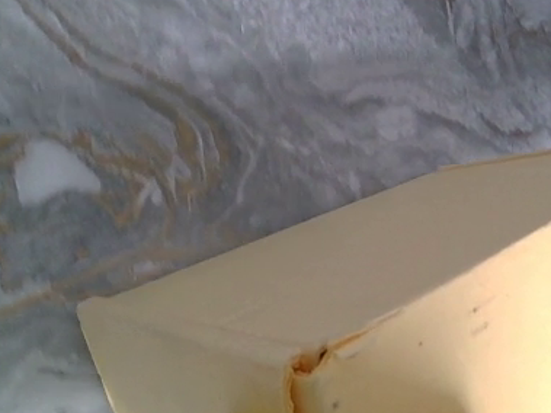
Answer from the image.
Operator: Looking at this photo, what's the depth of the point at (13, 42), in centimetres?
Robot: ~17.3 centimetres.
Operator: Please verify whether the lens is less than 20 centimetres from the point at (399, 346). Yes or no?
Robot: Yes.
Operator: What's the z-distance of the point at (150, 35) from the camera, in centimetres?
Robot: ~19.3 centimetres.
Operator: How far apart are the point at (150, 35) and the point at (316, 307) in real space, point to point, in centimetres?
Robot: ~12.9 centimetres.
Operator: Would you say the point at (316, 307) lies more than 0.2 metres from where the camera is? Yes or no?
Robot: No.
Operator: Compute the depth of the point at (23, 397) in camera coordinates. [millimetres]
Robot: ~155 millimetres.
